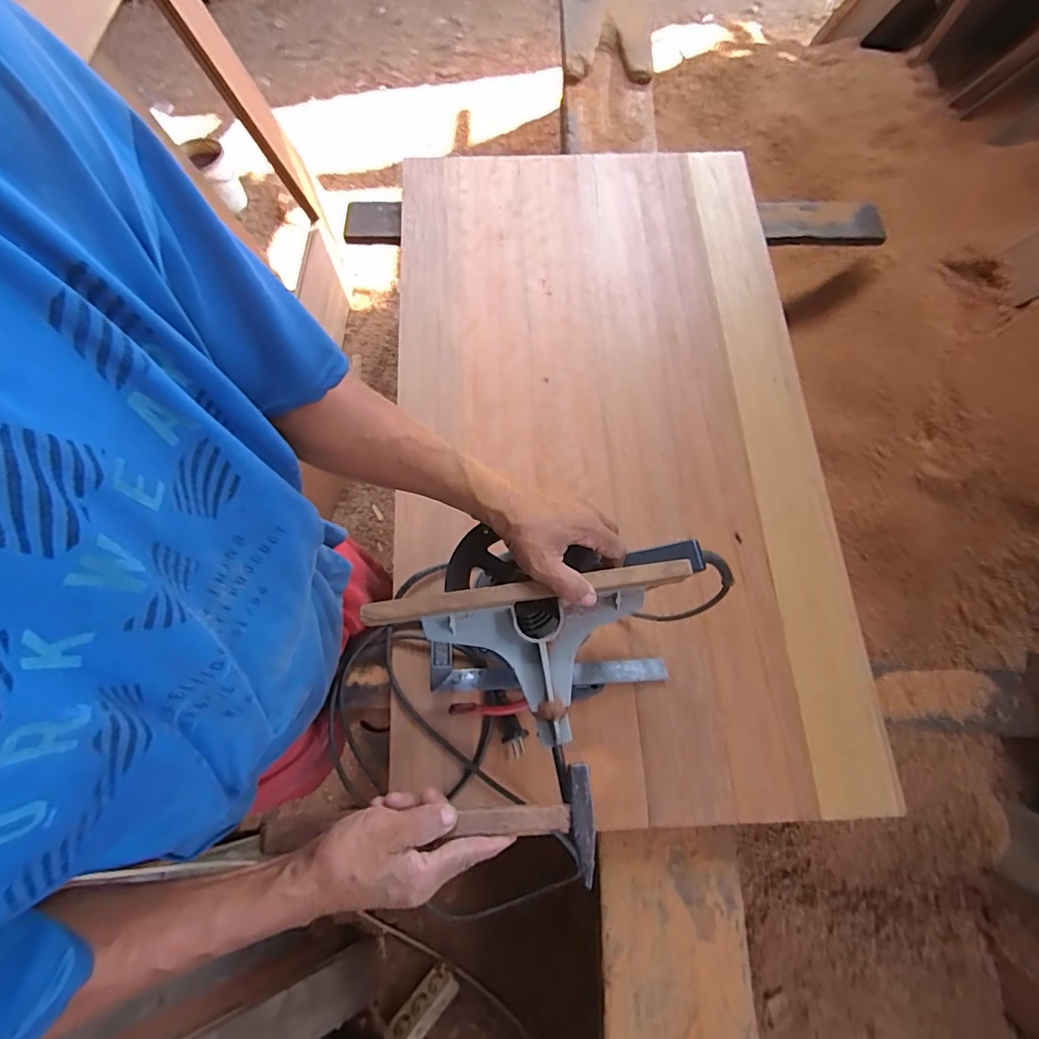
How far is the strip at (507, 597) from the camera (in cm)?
48.5
